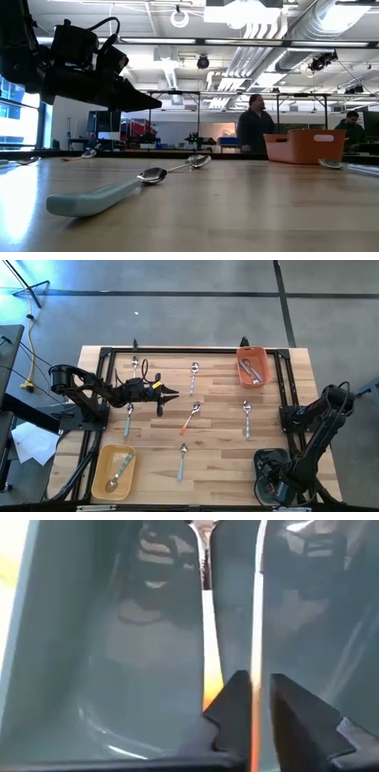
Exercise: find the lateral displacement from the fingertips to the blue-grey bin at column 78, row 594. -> Maybe 6.9cm left.
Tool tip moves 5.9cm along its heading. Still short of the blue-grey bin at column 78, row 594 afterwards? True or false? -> false
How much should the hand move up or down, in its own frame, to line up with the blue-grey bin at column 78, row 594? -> The blue-grey bin at column 78, row 594 is 2.2cm up.
